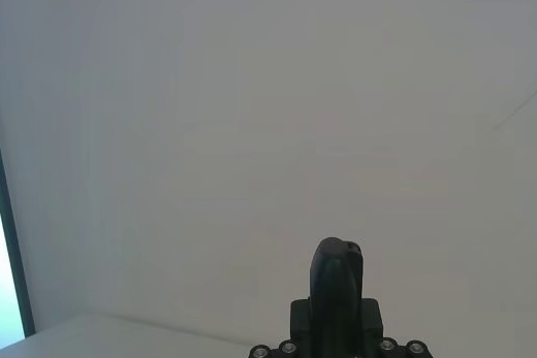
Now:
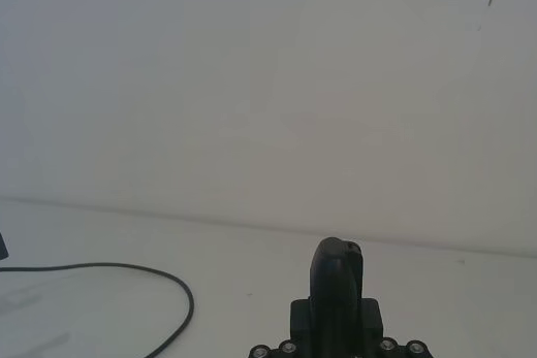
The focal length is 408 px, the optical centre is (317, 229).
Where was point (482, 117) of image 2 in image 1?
out of view
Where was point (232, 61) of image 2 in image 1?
[312, 213]
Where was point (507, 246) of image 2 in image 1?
out of view
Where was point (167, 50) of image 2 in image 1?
[256, 203]
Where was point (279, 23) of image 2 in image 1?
[354, 182]
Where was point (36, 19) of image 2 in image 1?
[154, 179]
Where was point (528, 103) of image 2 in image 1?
out of view
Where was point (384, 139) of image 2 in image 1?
[457, 285]
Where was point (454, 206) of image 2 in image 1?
out of view
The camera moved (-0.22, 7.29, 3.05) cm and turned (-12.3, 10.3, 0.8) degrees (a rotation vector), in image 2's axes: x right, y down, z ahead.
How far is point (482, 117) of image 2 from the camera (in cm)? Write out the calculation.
In image 1: out of view, so can't triangulate
Depth: about 50.5 cm
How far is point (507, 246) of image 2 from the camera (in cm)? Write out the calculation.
In image 1: out of view, so can't triangulate
Depth: about 58.1 cm
